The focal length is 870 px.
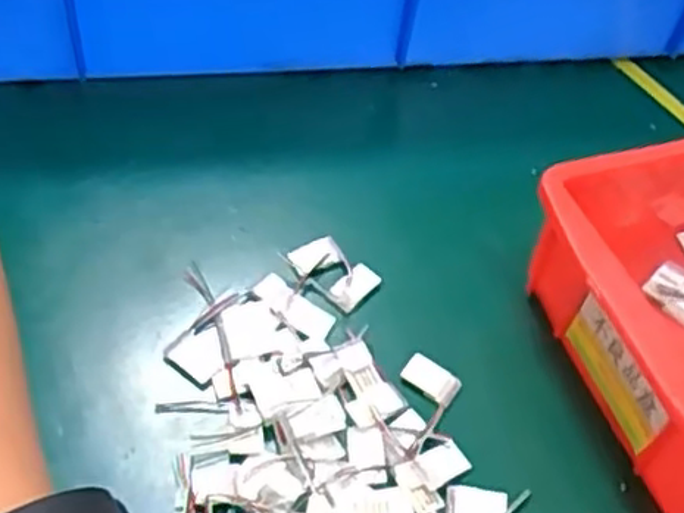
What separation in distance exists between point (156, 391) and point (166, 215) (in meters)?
0.080

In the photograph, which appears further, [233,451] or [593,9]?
[593,9]

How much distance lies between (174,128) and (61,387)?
0.130 metres

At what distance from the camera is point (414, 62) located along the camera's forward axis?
0.417 metres

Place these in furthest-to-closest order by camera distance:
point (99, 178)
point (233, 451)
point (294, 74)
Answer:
point (294, 74) > point (99, 178) > point (233, 451)

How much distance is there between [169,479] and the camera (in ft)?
0.958

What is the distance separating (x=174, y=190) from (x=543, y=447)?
0.589 ft

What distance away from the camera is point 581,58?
1.405 ft

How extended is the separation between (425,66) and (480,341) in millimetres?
152

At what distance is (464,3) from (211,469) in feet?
0.734

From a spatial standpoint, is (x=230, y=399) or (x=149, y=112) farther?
(x=149, y=112)

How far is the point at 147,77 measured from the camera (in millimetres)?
396

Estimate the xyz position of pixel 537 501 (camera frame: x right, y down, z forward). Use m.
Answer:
(0.066, 0.081, 0.297)

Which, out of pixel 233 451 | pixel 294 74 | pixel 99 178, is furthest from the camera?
pixel 294 74

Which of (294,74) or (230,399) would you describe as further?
(294,74)

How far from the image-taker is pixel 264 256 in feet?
1.125

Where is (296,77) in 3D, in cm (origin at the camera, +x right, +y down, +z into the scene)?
(-2.2, -8.6, 41.0)

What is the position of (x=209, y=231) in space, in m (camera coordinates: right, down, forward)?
(-0.053, -0.011, 0.354)

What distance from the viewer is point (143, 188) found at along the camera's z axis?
367mm

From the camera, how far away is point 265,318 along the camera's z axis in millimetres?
327

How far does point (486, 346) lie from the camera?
33.5 centimetres

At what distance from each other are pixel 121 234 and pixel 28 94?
91mm

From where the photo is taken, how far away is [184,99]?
1.320 feet
